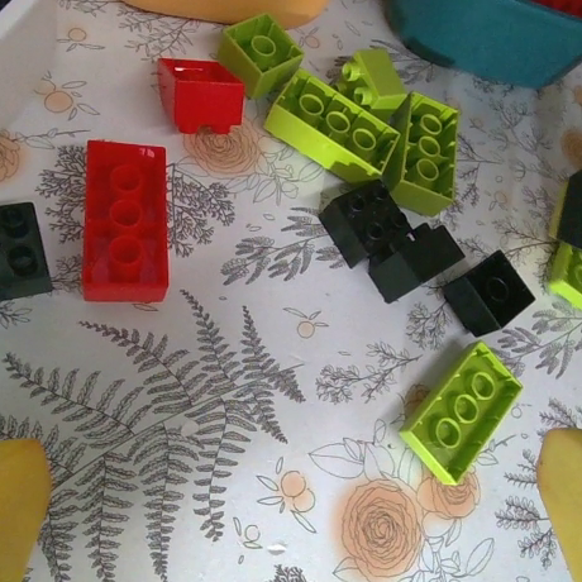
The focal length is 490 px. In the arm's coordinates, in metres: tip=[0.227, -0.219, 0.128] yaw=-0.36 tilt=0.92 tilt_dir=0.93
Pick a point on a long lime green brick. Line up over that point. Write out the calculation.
Long lime green brick: at (457, 420)
Going straight down, the gripper lands at: (193, 478)
Offset right in the image ≈ 0.117 m
Offset up in the image ≈ 0.024 m
Image right, in the arm's axes = (cos(yaw), sin(yaw)) = (cos(-0.36), sin(-0.36)) = (0.936, -0.352)
Image up, in the arm's axes = (-sin(yaw), cos(yaw)) = (0.352, 0.936)
Move = offset right × image right + offset up × image up = 0.117 × (0.936, -0.352) + 0.024 × (0.352, 0.936) = (0.118, -0.019) m
Goal = tip + move = (0.227, -0.219) + (0.118, -0.019) = (0.345, -0.238) m
Distance to move = √(0.118² + (-0.019)²) = 0.120 m
Already lined up (within 0.02 m)? 0.120 ≥ 0.02, so no
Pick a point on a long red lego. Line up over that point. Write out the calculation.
Long red lego: at (124, 268)
Going straight down, the gripper lands at: (193, 478)
Offset right in the image ≈ -0.035 m
Offset up in the image ≈ 0.073 m
Image right, in the arm's axes = (cos(yaw), sin(yaw)) = (cos(-0.36), sin(-0.36)) = (0.936, -0.352)
Image up, in the arm's axes = (-sin(yaw), cos(yaw)) = (0.352, 0.936)
Move = offset right × image right + offset up × image up = -0.035 × (0.936, -0.352) + 0.073 × (0.352, 0.936) = (-0.007, 0.081) m
Goal = tip + move = (0.227, -0.219) + (-0.007, 0.081) = (0.220, -0.138) m
Distance to move = √((-0.007)² + 0.081²) = 0.081 m
Already lined up (within 0.02 m)? 0.081 ≥ 0.02, so no
